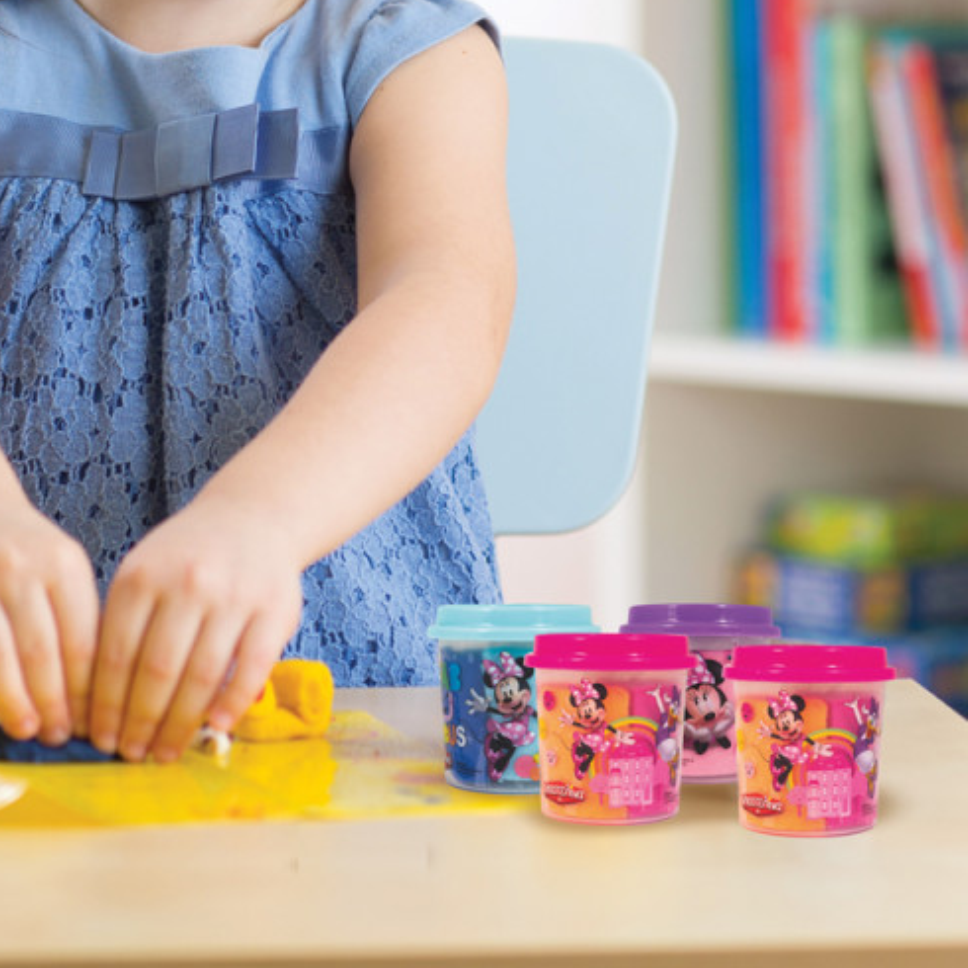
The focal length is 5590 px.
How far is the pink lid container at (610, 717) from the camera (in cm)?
151.3
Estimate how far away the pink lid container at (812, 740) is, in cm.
150.8
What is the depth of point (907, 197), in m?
2.426
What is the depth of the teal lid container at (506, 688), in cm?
153.8
